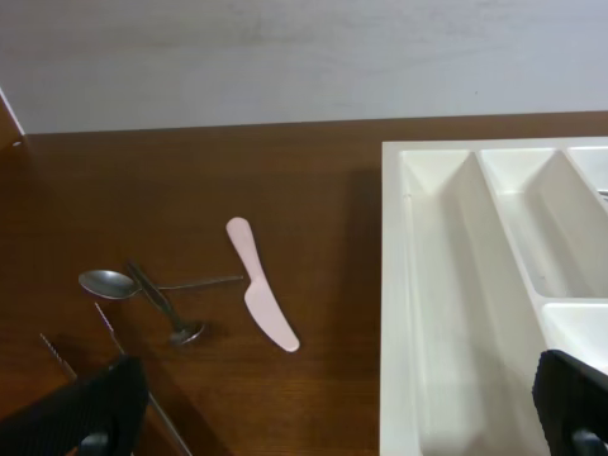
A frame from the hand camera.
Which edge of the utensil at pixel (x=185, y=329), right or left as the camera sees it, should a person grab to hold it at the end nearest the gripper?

right

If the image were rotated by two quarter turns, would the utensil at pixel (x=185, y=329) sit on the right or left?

right

